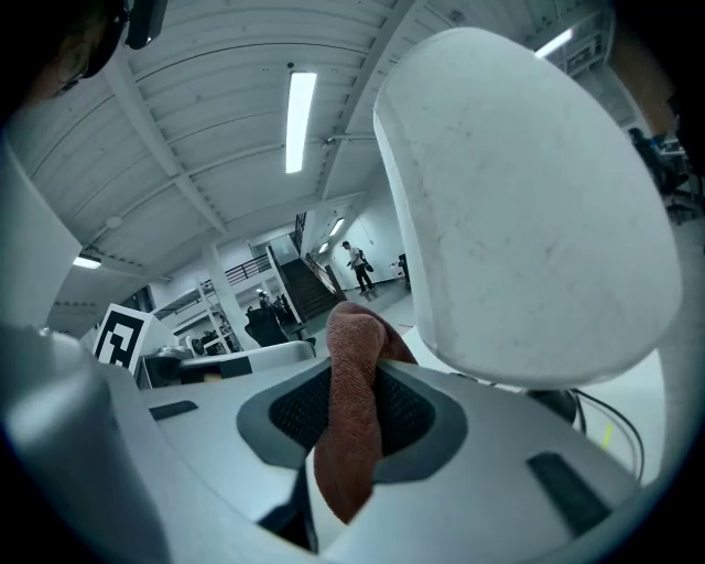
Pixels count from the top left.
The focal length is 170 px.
The surface at (381,204): more than 7 meters from the lens or not?
Answer: no
Tell me how far into the scene the surface at (281,151) sits, measured from the camera. [m] Leave out the unit.
Answer: 1.79
the depth at the surface at (258,194) (m)? Leave out the unit.
Answer: 2.39
Who is nearer to the camera, the surface at (376,210) or the surface at (259,191)?
Answer: surface at (259,191)
From where this photo was taken, how far away is the surface at (256,331) (m)? Leave out the unit.
Answer: 1.89
is the surface at (398,252) further away than 7 meters from cam
Answer: no
dist the surface at (256,331) to the surface at (381,204) (m)? Leave out the unit.
Answer: 3.44
